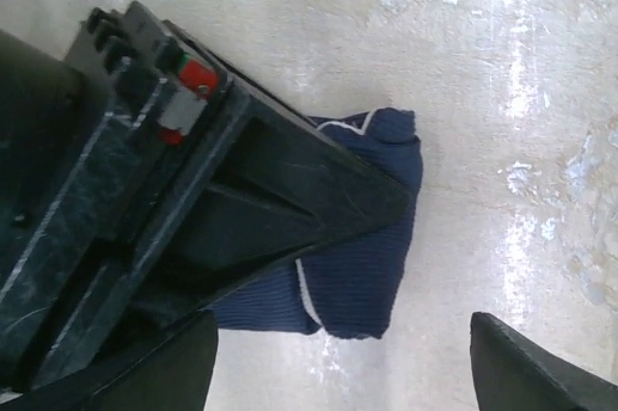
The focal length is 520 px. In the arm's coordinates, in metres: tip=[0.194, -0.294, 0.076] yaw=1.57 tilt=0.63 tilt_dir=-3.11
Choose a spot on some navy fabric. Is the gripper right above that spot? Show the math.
Navy fabric: pixel (354, 273)
Going straight down, the gripper lands at: (346, 287)
Error right in the image ≈ 0.002 m
Error up in the image ≈ 0.005 m
Image right, in the arm's axes = (cos(yaw), sin(yaw)) = (cos(1.57), sin(1.57)) = (0.001, 1.000)
Image up, in the arm's axes = (-sin(yaw), cos(yaw)) = (-1.000, 0.001)
Move = error right * image right + error up * image up = 0.002 * (0.001, 1.000) + 0.005 * (-1.000, 0.001) = (-0.005, 0.002) m
Target = tip + move = (0.194, -0.294) + (-0.005, 0.002) = (0.189, -0.292) m
Distance to move = sqrt((-0.005)^2 + 0.002^2) = 0.005 m
Lined up (within 0.02 m)? 0.005 < 0.02, so yes
